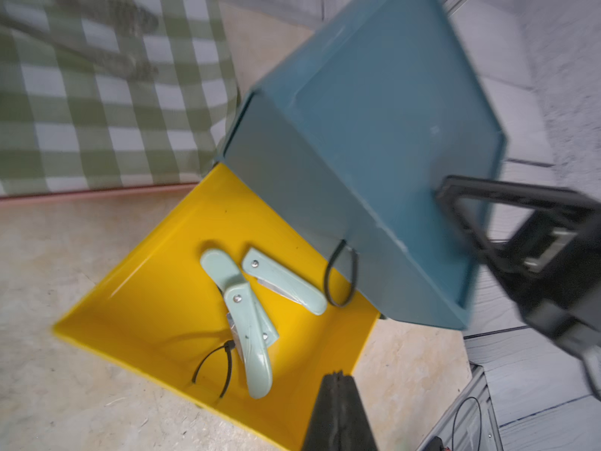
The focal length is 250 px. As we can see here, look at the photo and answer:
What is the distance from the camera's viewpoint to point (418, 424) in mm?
417

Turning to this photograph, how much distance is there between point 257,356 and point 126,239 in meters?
0.165

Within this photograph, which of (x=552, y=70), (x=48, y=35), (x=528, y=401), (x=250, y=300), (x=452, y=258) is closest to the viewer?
(x=452, y=258)

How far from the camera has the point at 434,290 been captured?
14.3 cm

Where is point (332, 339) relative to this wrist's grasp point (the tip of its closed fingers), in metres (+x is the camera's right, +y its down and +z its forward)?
(0.022, 0.055, 0.161)

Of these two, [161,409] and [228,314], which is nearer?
[228,314]

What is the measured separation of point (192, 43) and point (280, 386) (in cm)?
35.5

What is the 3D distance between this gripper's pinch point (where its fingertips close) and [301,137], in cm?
9.4

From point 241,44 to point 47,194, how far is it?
270 millimetres

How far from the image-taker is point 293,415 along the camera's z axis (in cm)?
22.4

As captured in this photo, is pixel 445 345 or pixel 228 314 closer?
pixel 228 314

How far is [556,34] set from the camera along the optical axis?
1.245ft

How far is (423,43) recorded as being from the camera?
174mm

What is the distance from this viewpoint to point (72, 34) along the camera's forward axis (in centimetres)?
26.2

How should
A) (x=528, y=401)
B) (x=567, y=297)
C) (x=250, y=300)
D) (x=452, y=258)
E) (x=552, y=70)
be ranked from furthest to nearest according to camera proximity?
(x=528, y=401)
(x=552, y=70)
(x=250, y=300)
(x=452, y=258)
(x=567, y=297)

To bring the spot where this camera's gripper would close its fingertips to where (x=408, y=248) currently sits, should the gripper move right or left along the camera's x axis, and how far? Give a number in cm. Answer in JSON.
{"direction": "right", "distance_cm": 5.1}

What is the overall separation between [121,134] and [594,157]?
0.654 metres

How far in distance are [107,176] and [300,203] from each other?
0.201 metres

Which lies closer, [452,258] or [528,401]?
[452,258]

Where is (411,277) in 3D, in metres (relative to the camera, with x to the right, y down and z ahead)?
(0.068, 0.030, 0.146)

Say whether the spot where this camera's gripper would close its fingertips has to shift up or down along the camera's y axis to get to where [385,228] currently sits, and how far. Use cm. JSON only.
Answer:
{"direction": "up", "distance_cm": 5.3}

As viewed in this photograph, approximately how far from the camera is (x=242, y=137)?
139 mm

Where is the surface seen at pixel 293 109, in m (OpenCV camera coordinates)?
(-0.002, -0.047, 0.114)

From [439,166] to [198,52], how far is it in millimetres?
289

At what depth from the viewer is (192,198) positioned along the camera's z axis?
207 millimetres

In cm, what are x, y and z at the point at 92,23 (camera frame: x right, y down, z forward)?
(-19.0, -17.5, 26.8)

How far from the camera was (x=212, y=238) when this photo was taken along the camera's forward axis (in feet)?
0.760
